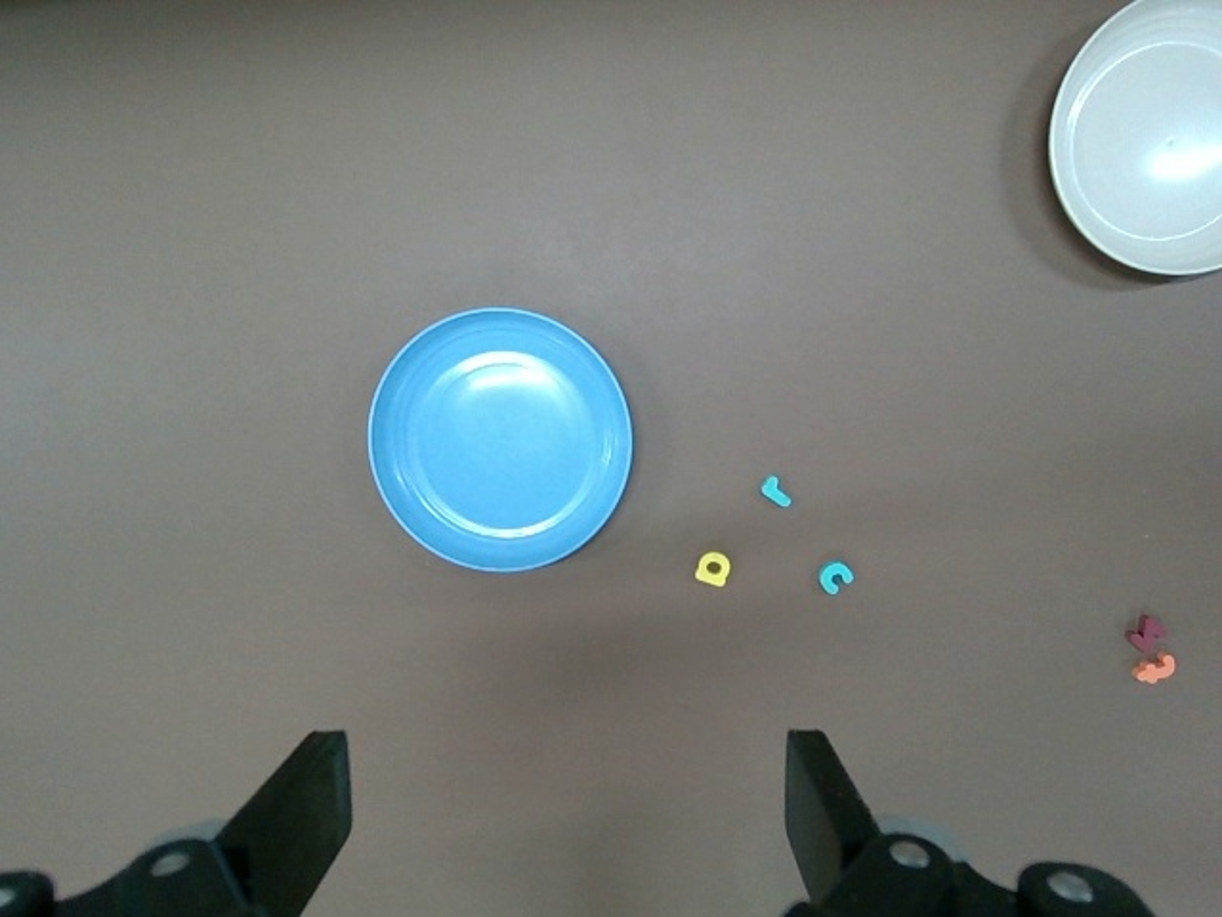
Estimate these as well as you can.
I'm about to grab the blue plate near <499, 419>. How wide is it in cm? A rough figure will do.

The true width of the blue plate near <499, 419> is 20 cm.

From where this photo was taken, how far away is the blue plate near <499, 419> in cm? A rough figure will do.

The z-distance from the camera to the blue plate near <499, 419> is 57 cm.

